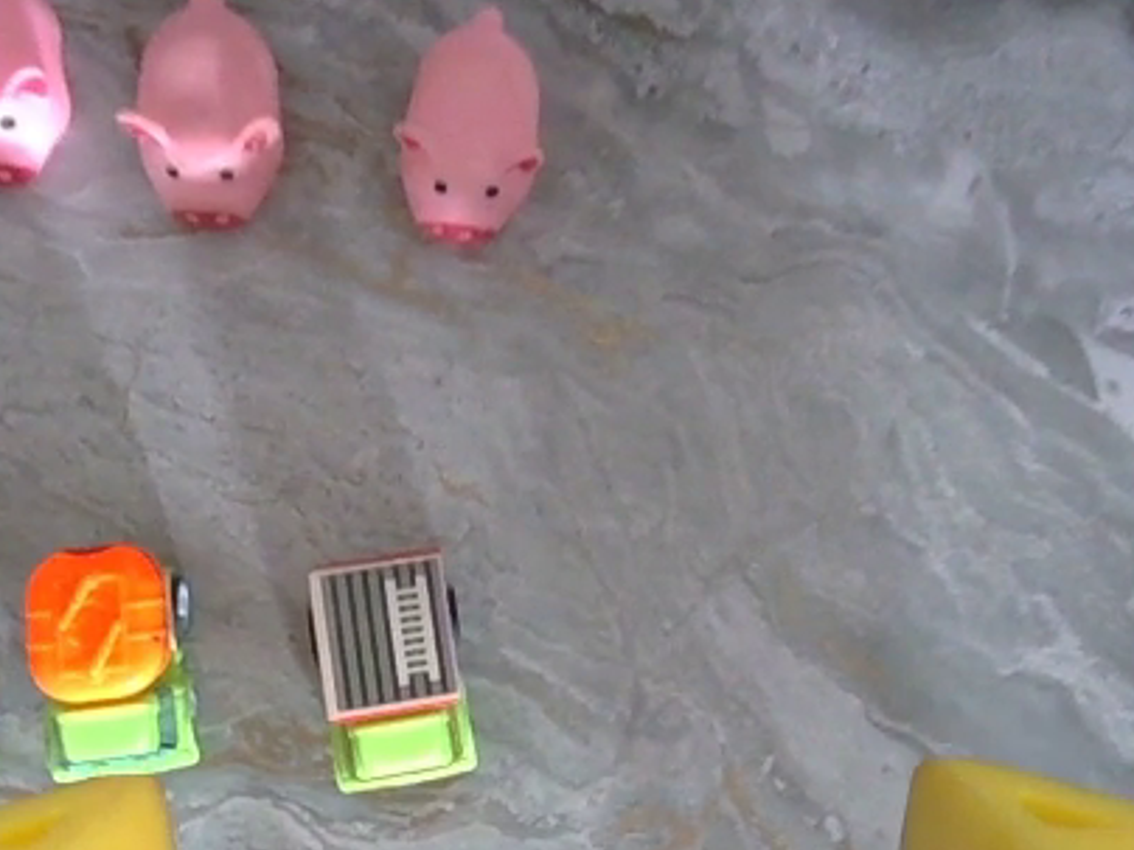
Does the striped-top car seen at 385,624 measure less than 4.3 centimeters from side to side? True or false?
True
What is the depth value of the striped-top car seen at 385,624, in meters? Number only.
0.210
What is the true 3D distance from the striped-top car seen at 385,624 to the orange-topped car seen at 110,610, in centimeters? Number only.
5.2
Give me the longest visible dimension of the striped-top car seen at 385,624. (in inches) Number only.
1.8
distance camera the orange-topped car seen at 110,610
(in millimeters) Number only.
206
